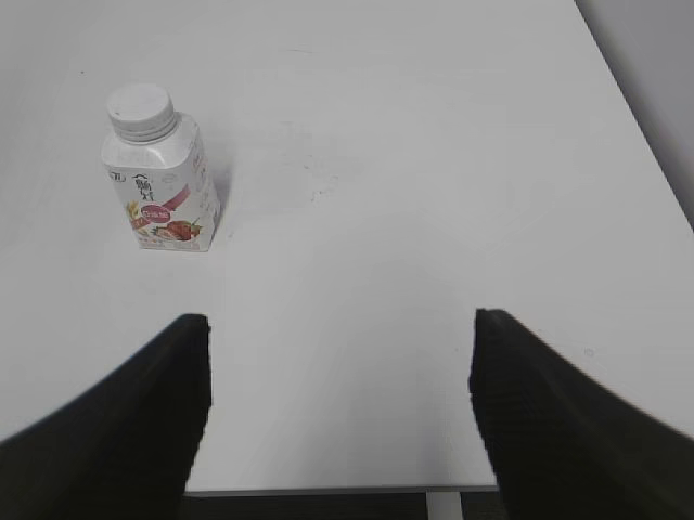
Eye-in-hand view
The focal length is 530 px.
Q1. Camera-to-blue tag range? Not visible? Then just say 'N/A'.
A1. N/A

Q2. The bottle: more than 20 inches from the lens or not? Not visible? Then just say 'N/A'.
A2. no

